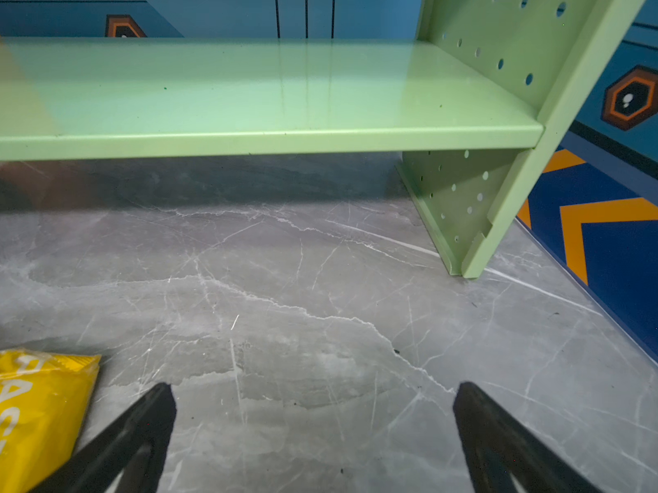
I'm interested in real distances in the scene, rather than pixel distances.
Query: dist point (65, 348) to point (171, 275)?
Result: 77mm.
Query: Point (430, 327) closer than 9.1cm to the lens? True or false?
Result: False.
